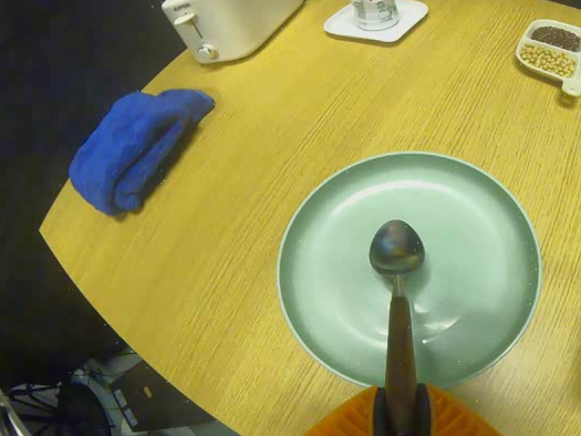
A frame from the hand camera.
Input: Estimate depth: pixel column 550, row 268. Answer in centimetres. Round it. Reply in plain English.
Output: The estimated depth of pixel column 550, row 268 from the camera is 23 centimetres.
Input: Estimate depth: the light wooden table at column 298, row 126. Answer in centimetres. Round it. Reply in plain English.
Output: The estimated depth of the light wooden table at column 298, row 126 from the camera is 40 centimetres.
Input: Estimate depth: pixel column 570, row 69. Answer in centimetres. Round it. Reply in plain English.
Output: The estimated depth of pixel column 570, row 69 from the camera is 29 centimetres.
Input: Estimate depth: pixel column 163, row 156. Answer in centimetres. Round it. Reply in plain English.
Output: The estimated depth of pixel column 163, row 156 from the camera is 43 centimetres.
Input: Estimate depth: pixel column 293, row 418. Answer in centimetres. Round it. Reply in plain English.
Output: The estimated depth of pixel column 293, row 418 from the camera is 25 centimetres.
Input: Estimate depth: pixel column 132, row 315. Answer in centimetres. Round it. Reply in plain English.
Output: The estimated depth of pixel column 132, row 315 from the camera is 37 centimetres.
